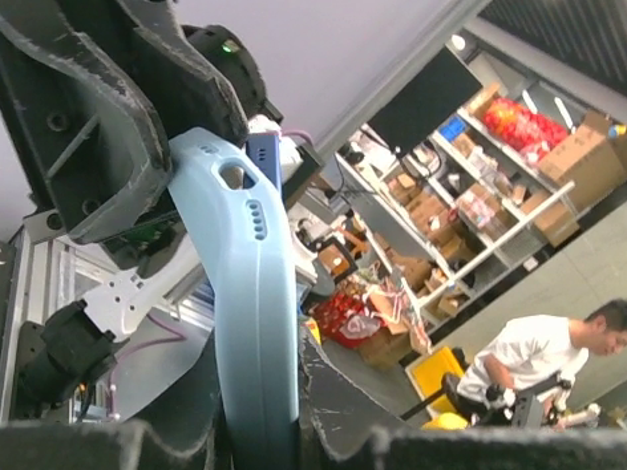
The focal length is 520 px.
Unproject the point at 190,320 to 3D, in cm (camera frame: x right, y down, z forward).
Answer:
(-24.0, 16.7, 99.1)

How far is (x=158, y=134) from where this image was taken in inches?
4.19

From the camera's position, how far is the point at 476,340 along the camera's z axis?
14.277 ft

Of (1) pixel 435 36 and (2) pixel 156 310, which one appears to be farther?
(2) pixel 156 310

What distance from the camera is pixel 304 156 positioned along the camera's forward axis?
0.55m

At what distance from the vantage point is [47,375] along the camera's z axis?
0.58 m

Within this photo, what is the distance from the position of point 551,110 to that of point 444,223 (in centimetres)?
128.3

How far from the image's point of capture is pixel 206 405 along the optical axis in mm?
82

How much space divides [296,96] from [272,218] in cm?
79.4

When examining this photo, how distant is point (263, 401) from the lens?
0.267 feet

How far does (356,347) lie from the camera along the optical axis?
3895 millimetres

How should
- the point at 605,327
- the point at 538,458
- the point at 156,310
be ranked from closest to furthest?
the point at 538,458 < the point at 156,310 < the point at 605,327

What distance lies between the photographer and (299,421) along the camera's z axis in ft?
0.24

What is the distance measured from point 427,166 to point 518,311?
1449mm

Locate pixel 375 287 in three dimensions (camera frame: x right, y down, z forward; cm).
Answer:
(46.9, 40.7, 402.7)

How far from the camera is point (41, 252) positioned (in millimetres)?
797

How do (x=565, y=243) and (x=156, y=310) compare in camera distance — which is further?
(x=565, y=243)

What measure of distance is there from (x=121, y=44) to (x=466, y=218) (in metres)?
4.35

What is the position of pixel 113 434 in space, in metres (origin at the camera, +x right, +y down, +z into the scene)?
(-0.013, 0.013, 0.032)

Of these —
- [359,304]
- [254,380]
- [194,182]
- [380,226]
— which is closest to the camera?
[254,380]

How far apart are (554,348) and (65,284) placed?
2.30m

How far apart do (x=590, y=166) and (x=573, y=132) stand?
31.5 centimetres

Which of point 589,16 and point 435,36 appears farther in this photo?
point 589,16
